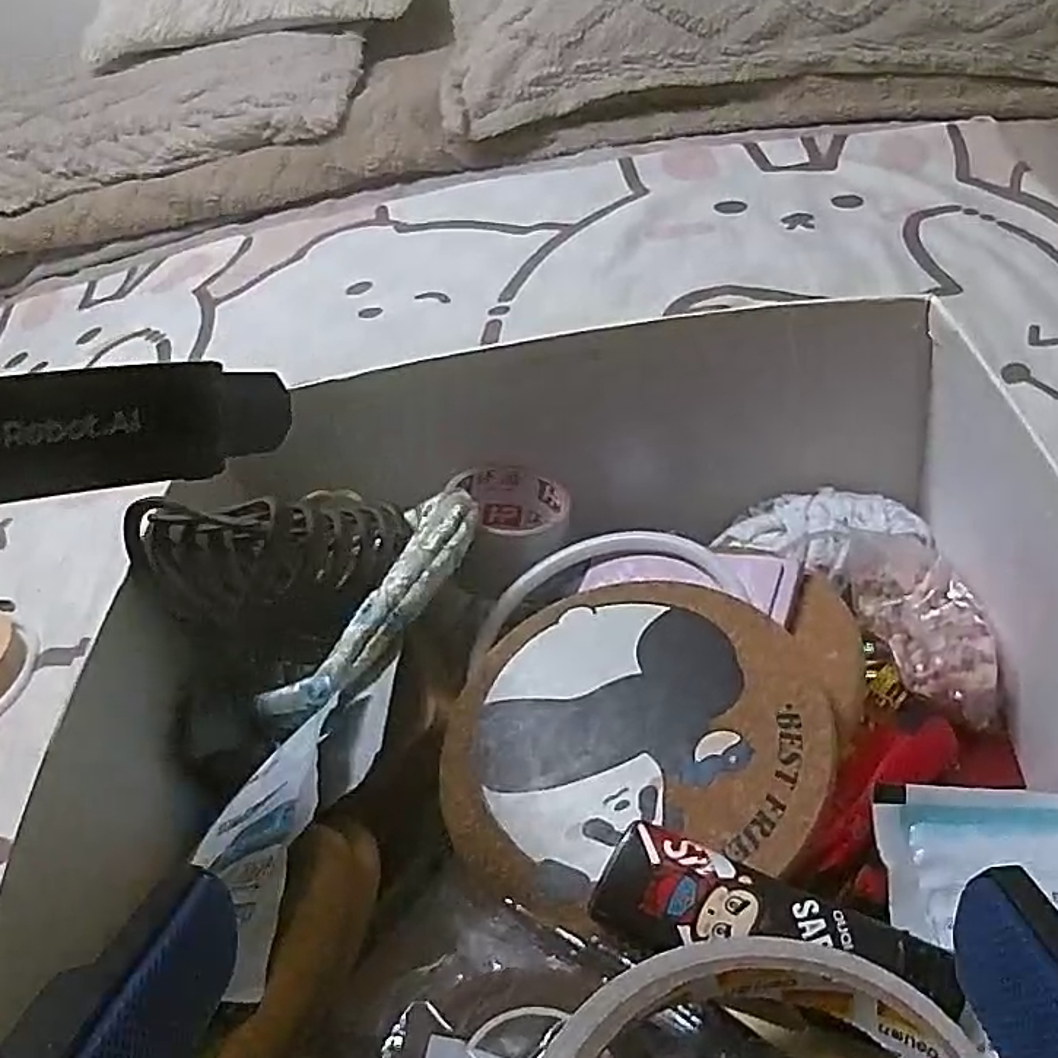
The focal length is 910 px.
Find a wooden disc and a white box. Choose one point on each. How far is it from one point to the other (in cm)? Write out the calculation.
Wooden disc: at (660, 701), depth ~ 22.0 cm
White box: at (692, 418), depth ~ 30.9 cm
Gap in the image plane ~ 9.2 cm
Depth gap = 30.9 - 22.0 = 8.9 cm
Distance = sqrt(gap in the image plane**2 + depth gap**2) = sqrt(9.2**2 + 8.9**2) = 12.8 cm
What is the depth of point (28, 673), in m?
0.379
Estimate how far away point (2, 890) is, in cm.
16.5
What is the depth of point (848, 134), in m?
0.659
